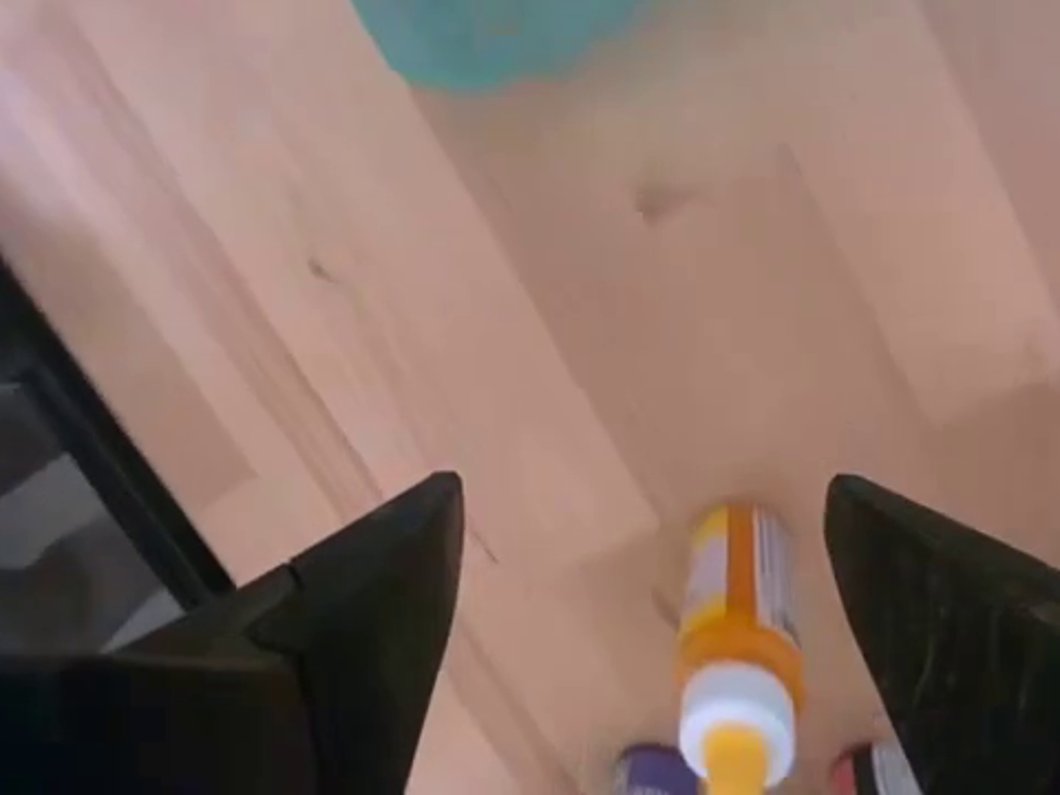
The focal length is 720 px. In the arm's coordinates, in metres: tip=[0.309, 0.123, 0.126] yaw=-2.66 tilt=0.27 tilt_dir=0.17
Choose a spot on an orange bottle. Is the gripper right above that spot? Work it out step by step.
Orange bottle: at (738, 648)
Where the gripper would land: (726, 346)
Offset right in the picture ≈ 0.013 m
Offset up in the picture ≈ -0.062 m
Picture right, in the arm's axes = (cos(yaw), sin(yaw)) = (cos(-2.66), sin(-2.66)) = (-0.886, -0.463)
Picture up, in the arm's axes = (-sin(yaw), cos(yaw)) = (0.463, -0.886)
Move = offset right × picture right + offset up × picture up = 0.013 × (-0.886, -0.463) + (-0.062) × (0.463, -0.886) = (-0.040, 0.049) m
Goal = tip + move = (0.309, 0.123) + (-0.040, 0.049) = (0.269, 0.172) m
Length of the move = √((-0.040)² + 0.049²) = 0.063 m
Lined up (within 0.02 m)? 0.063 ≥ 0.02, so no
